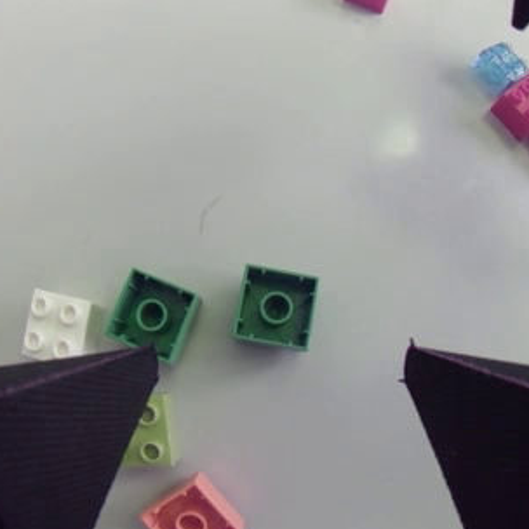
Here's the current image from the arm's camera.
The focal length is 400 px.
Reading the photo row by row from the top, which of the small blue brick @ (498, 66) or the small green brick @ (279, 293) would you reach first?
the small blue brick
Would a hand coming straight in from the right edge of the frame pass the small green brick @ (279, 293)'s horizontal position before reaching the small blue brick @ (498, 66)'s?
no
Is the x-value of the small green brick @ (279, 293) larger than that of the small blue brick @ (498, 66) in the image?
no
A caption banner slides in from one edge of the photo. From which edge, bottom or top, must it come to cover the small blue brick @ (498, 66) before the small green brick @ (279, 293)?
top
